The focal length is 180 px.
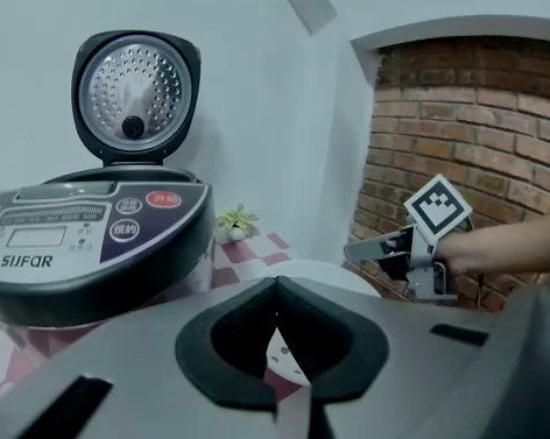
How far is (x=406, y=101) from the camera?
420 millimetres

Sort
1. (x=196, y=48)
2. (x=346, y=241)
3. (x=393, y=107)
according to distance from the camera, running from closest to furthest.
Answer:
1. (x=196, y=48)
2. (x=393, y=107)
3. (x=346, y=241)

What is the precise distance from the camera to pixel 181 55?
0.230 meters

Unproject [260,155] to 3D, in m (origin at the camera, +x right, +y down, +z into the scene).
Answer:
(-0.050, -0.217, 0.564)

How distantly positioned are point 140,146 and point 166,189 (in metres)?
0.292

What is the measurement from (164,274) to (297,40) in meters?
0.771

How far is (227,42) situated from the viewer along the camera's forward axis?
0.351 m

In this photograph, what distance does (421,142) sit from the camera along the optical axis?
0.420m

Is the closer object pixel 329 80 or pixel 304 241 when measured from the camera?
pixel 329 80

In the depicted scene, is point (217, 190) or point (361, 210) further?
point (361, 210)

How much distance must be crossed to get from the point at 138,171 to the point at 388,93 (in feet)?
2.546

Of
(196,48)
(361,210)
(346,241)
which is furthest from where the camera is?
(346,241)

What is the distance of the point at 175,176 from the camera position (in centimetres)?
28.8

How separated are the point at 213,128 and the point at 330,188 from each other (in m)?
0.424

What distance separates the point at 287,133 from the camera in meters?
0.578

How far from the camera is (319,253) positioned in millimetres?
697

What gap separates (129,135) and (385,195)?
755mm

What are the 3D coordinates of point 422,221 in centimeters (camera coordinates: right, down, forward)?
(18.9, 0.8, 18.8)

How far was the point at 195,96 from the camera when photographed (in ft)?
0.944

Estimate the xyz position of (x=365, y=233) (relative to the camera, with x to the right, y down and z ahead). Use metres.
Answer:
(0.357, 0.061, 0.654)

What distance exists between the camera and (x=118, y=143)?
26.1cm

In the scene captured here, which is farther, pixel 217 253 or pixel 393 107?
pixel 393 107

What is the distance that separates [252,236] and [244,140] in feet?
0.997
